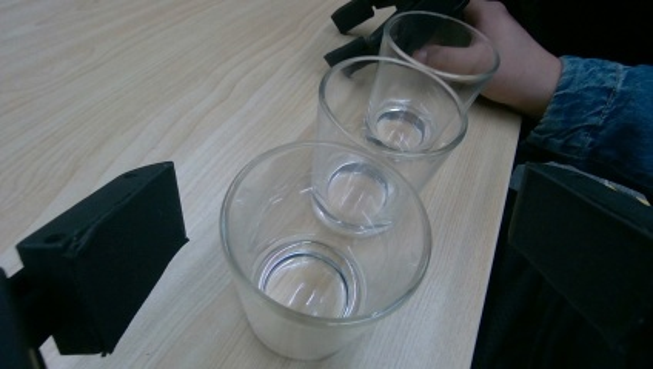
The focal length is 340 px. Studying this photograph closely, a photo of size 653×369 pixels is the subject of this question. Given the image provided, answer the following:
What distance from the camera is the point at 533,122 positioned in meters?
0.314

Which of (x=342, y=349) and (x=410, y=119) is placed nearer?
(x=342, y=349)

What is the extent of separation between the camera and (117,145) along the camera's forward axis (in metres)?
0.226

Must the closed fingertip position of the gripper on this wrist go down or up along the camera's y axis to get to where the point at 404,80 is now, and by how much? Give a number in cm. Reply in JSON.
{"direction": "up", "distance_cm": 6.1}

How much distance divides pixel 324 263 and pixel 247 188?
8.6 centimetres

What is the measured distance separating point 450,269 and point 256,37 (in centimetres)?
27.5

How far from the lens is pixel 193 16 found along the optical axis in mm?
336

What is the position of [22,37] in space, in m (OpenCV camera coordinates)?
(-0.253, -0.123, 0.277)

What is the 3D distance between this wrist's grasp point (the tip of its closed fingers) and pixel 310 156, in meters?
0.044

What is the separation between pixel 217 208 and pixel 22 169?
122mm

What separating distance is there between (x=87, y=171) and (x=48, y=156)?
28 millimetres

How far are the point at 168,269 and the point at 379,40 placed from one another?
0.224 m

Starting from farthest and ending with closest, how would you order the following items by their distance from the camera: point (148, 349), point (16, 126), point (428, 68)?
point (16, 126), point (428, 68), point (148, 349)

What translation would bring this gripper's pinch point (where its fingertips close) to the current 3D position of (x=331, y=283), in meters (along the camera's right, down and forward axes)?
(-0.007, 0.054, 0.079)

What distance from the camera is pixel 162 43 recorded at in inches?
11.84

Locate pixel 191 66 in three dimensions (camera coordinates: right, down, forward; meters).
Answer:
(-0.116, -0.102, 0.287)

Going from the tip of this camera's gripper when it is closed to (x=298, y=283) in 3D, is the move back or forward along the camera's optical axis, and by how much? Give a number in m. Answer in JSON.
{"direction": "forward", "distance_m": 0.076}

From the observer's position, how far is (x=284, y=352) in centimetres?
15.6

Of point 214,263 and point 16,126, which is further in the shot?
point 16,126

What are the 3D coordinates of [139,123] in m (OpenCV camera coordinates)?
(-0.135, -0.044, 0.240)

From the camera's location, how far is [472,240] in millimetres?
222

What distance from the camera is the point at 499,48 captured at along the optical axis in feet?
0.900

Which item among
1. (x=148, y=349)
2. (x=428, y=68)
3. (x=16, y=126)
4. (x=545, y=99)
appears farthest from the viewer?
(x=545, y=99)

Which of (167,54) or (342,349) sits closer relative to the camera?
(342,349)

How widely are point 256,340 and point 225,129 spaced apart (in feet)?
0.492

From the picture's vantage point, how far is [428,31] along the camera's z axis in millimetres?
235

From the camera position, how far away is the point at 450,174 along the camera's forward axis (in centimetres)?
25.5
